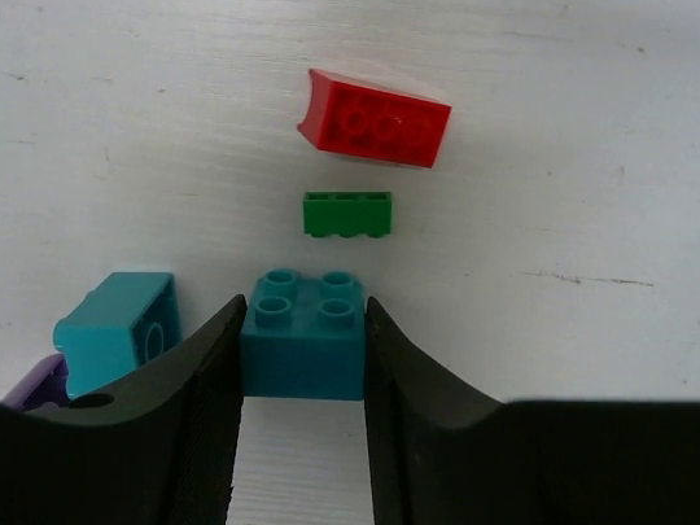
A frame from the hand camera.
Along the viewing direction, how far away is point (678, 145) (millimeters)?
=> 135 mm
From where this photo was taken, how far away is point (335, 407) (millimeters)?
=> 172 mm
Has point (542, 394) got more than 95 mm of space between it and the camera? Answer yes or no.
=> yes
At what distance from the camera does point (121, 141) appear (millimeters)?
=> 136 mm
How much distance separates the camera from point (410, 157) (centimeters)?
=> 13 cm
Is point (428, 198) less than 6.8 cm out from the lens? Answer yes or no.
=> no
